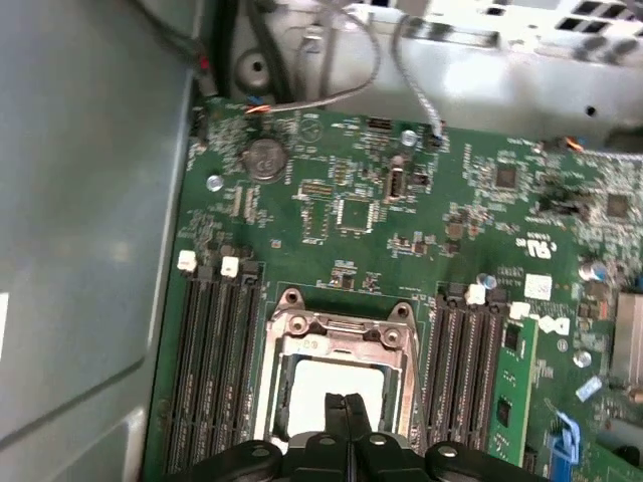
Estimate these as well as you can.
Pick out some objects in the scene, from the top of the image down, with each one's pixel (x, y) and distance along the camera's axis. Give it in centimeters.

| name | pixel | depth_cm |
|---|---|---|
| gray cable | [342, 95] | 18.2 |
| gray cable | [433, 115] | 15.2 |
| gray cable | [612, 156] | 20.1 |
| green motherboard | [511, 258] | 20.0 |
| black RAM slot | [198, 294] | 19.7 |
| black RAM slot | [225, 314] | 19.5 |
| black RAM slot | [493, 320] | 19.3 |
| black RAM slot | [250, 320] | 19.4 |
| black RAM slot | [213, 336] | 19.6 |
| black RAM slot | [471, 339] | 19.3 |
| black RAM slot | [435, 341] | 19.6 |
| black RAM slot | [448, 355] | 19.4 |
| black RAM slot | [232, 373] | 19.6 |
| blue plastic clip | [565, 446] | 18.6 |

